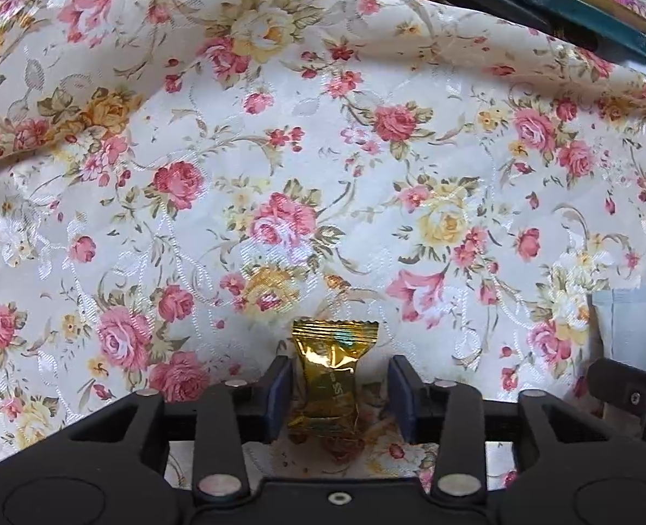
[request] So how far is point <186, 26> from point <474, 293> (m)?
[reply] 0.179 metres.
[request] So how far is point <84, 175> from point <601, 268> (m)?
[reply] 0.280 metres.
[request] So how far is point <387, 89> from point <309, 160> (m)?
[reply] 0.059 metres.
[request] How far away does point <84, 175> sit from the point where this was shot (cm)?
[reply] 18.3 centimetres.
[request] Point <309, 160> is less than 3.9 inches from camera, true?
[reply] No.
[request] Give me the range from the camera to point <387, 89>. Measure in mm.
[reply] 197 millimetres.
